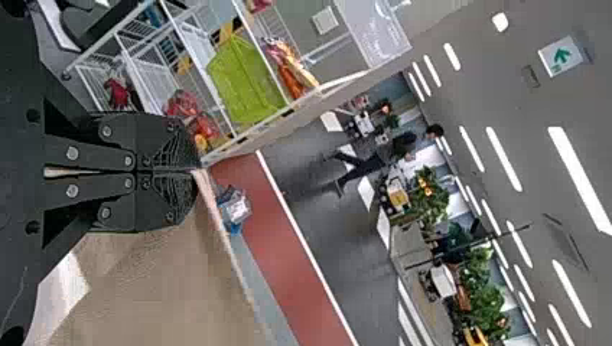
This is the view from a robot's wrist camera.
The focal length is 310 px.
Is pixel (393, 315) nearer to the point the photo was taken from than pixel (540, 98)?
No.
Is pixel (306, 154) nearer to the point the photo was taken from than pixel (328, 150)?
Yes.
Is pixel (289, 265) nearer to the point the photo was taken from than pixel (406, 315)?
Yes.
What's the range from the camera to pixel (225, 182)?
235 cm.
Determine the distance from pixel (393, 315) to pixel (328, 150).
295 cm.
